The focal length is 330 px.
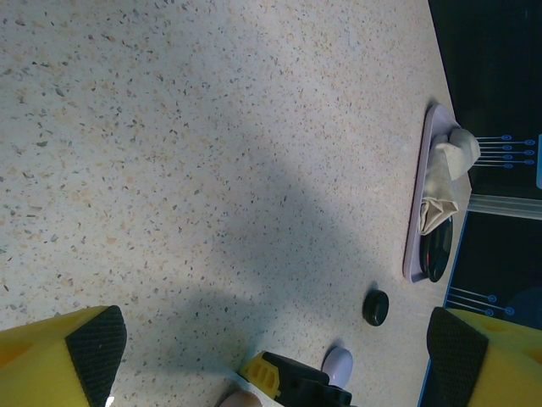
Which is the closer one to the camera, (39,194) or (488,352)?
(488,352)

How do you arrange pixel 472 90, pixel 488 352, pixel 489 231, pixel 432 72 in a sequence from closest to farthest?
1. pixel 488 352
2. pixel 432 72
3. pixel 472 90
4. pixel 489 231

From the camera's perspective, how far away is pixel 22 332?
0.07 metres

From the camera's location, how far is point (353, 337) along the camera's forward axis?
0.44 meters

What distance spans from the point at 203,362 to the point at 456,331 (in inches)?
8.20

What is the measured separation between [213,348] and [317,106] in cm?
22.9

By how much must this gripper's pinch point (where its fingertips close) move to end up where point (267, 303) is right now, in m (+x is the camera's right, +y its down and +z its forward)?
(-0.005, 0.055, 0.200)

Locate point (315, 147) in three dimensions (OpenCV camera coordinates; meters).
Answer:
(0.043, -0.054, 0.318)

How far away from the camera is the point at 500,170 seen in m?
0.79

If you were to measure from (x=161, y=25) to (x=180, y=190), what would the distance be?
0.10 metres

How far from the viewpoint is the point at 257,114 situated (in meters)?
0.26

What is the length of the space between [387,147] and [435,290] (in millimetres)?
450

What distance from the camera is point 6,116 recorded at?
0.14 m

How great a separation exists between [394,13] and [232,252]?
0.37 metres

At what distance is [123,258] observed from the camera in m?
0.19

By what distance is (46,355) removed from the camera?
67 mm

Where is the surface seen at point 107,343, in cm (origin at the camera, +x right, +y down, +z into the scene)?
(-4.3, 3.7, 8.6)

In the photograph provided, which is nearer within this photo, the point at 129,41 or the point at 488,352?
the point at 488,352

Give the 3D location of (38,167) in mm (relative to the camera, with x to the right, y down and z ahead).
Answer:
(-109, -17, 153)

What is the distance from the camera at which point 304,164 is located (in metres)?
0.31

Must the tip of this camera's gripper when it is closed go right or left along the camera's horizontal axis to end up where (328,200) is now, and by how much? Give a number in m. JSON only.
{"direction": "right", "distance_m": 0.059}

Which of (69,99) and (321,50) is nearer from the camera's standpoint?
(69,99)

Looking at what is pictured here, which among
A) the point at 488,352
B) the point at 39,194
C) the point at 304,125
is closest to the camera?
the point at 488,352

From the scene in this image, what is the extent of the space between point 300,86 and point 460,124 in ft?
1.84

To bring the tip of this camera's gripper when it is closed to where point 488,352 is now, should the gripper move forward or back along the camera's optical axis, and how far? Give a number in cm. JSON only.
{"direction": "back", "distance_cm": 2.3}

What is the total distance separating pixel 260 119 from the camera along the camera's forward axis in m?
0.26

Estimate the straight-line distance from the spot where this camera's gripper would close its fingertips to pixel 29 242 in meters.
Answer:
0.13
